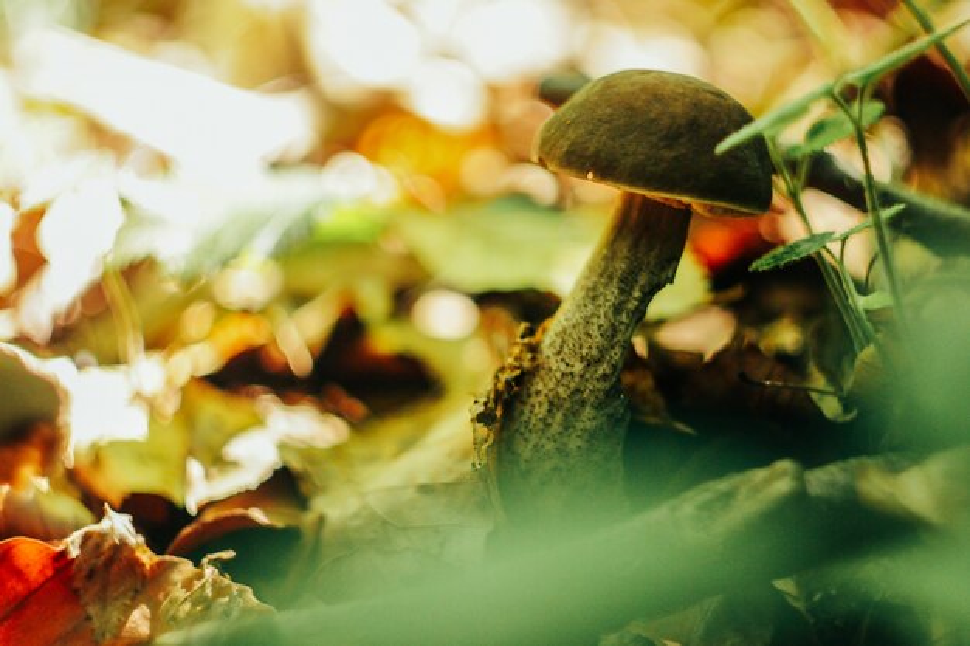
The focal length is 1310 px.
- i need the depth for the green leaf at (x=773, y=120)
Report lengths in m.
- About 0.271 m
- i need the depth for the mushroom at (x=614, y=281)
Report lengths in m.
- About 0.351 m
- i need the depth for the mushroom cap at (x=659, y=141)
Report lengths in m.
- About 0.312 m
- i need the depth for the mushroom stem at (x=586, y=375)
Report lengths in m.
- About 0.349 m
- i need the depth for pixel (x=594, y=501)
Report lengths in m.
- About 0.343 m
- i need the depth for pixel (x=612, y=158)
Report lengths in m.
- About 0.314 m
